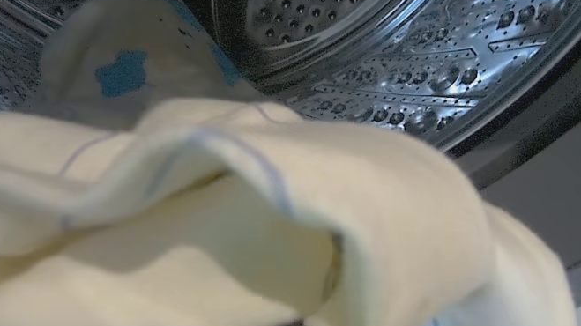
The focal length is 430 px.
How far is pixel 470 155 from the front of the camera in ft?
0.578

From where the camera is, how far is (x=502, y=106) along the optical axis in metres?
0.174

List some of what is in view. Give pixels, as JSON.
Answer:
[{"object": "clothes", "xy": [165, 254]}]

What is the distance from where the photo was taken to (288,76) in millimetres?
415

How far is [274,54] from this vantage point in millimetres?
422

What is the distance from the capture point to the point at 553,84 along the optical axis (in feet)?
0.510

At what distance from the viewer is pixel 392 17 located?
1.273 feet

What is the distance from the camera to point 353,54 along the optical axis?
0.400m

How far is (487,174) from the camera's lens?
16.6 cm
